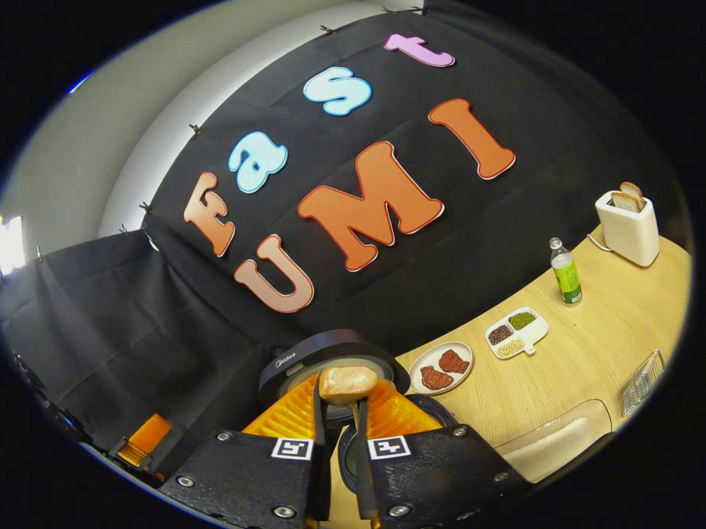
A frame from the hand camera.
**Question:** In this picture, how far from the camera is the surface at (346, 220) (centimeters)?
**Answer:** about 72.4 centimeters

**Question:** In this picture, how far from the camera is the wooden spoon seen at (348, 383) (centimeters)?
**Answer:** about 10.6 centimeters

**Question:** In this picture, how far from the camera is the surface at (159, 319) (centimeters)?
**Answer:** about 77.9 centimeters

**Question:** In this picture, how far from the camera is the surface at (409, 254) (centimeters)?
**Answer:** about 73.1 centimeters

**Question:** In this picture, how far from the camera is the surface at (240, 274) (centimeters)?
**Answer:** about 92.3 centimeters

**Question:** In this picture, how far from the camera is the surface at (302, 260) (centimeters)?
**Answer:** about 81.5 centimeters

